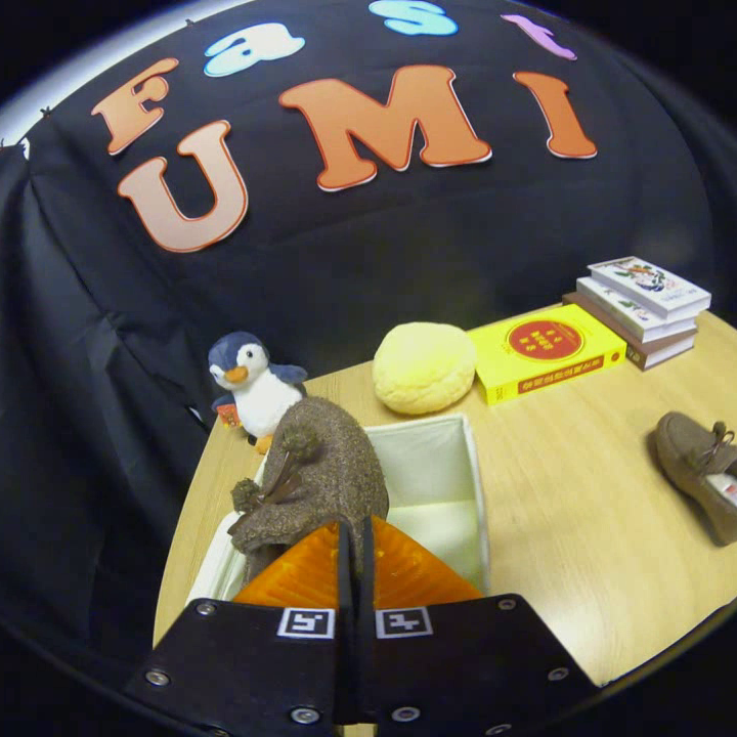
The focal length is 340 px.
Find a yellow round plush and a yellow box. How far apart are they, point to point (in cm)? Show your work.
Yellow round plush: at (423, 366), depth: about 46.3 cm
Yellow box: at (544, 351), depth: about 49.0 cm
Gap in the image plane: about 21.7 cm
Depth gap = 49.0 - 46.3 = 2.7 cm
Straight-line distance = sqrt(gap in the image plane^2 + depth gap^2) = sqrt(21.7^2 + 2.7^2) = 21.9 cm
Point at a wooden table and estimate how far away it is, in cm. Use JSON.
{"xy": [593, 554], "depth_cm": 23.0}
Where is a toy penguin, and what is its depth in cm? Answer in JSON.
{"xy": [254, 387], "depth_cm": 53.1}
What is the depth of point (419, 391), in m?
0.471
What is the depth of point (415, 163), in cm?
51.1
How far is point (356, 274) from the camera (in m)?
0.675
